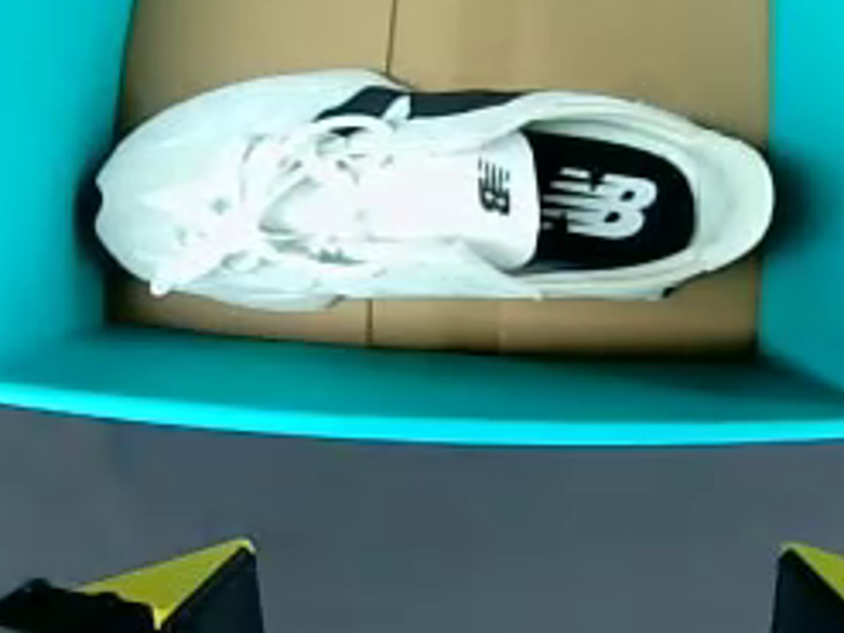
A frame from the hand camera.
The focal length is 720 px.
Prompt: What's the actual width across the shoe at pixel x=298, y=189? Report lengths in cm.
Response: 7.9 centimeters.

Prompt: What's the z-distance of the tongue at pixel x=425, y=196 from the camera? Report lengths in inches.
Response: 10.4 inches.

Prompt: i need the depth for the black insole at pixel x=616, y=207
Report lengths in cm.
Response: 31.8 centimeters.

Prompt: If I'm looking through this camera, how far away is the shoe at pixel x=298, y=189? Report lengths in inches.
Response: 10.5 inches.

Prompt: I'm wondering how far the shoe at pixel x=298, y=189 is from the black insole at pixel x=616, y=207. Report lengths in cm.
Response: 13.9 centimeters.

